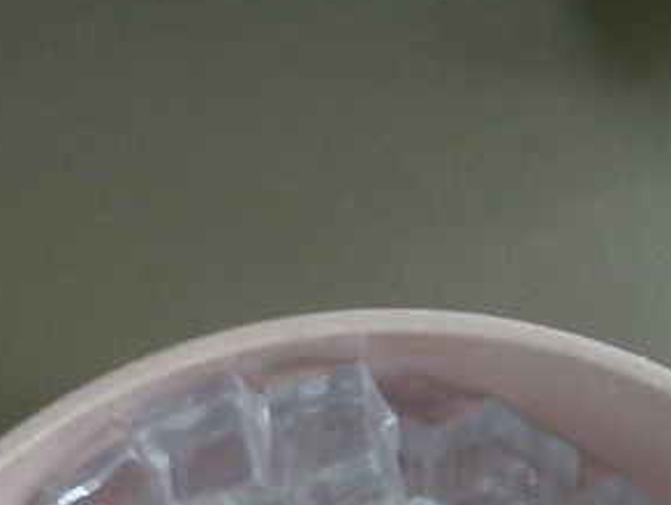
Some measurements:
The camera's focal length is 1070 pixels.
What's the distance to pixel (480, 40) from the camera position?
Around 27.2 centimetres.
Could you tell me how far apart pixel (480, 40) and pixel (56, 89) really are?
Around 10.3 centimetres.
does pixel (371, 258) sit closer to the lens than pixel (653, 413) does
No.
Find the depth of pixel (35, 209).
Around 25.0 centimetres.
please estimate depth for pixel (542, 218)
Around 27.1 centimetres.
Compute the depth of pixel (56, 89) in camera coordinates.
Around 25.4 centimetres.
